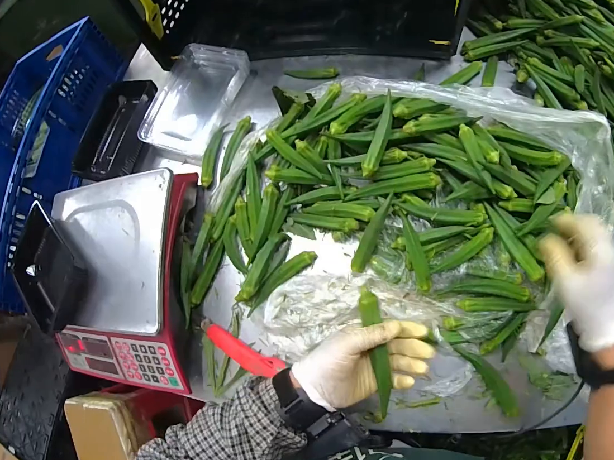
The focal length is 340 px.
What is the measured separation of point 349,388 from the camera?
294 mm

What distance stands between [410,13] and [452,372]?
65.6cm

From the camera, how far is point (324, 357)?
29.5cm

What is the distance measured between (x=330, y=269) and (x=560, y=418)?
413mm

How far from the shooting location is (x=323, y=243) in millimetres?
481

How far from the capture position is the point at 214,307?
0.49 meters

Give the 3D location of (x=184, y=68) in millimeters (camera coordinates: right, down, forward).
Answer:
(-260, -308, 591)

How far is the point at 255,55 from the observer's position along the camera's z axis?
597 millimetres

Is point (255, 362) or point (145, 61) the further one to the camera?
point (145, 61)

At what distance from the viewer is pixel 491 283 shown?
1.248 feet

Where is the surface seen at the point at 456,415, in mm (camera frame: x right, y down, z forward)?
(187, 252, 378)

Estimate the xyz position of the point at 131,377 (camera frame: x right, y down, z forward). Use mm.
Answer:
(-295, 219, 456)

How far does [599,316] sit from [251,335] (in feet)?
1.40

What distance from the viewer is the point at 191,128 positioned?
1.967ft

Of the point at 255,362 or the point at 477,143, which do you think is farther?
the point at 255,362

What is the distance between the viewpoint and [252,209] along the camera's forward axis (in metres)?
0.49

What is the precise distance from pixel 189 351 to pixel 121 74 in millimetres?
654

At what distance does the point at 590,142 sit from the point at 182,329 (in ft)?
2.06

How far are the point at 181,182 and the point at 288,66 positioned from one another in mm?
282

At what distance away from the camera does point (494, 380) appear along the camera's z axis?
37.4 cm
